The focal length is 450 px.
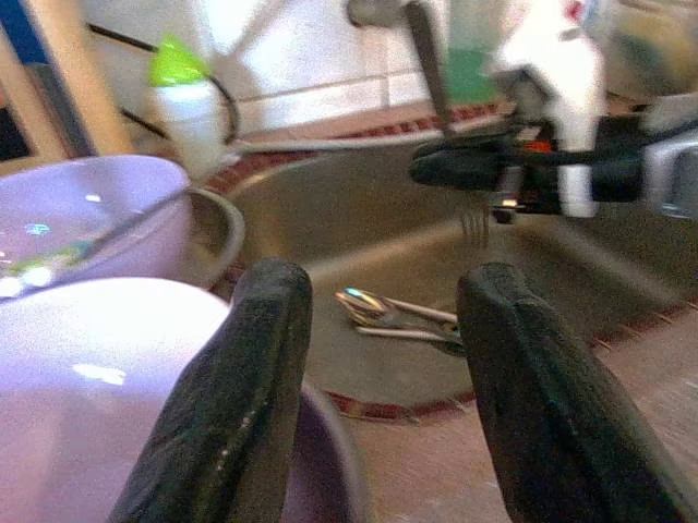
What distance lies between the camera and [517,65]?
0.232 m

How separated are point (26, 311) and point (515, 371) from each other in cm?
16.5

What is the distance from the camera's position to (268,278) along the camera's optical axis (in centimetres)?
9.2

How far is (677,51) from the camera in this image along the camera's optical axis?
451 mm

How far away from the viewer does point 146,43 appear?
41.7cm

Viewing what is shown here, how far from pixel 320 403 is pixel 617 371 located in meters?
0.130

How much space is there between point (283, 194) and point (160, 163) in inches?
7.34

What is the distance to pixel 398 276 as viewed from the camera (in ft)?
1.671

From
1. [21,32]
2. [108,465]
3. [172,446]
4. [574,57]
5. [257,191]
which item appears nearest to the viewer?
[172,446]

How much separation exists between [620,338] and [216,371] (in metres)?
0.202

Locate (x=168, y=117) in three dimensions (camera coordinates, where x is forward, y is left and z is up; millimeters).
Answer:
(362, 151, 118)

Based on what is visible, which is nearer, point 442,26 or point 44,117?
point 44,117

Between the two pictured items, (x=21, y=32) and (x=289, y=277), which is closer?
(x=289, y=277)

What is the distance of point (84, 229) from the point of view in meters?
0.262

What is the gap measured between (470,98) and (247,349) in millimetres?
529

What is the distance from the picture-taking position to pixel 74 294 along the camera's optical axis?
0.529 ft

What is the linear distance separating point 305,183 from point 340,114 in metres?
0.127

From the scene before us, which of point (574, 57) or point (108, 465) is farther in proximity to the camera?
point (574, 57)

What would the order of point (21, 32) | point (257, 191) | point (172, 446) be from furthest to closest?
point (257, 191), point (21, 32), point (172, 446)

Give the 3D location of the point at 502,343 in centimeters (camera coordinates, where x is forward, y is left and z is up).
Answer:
(7.8, -2.7, -1.5)

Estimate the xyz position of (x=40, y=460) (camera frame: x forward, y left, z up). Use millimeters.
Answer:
(144, 102, -66)

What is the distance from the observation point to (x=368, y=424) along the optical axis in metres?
0.179

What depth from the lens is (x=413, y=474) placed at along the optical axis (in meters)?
0.160
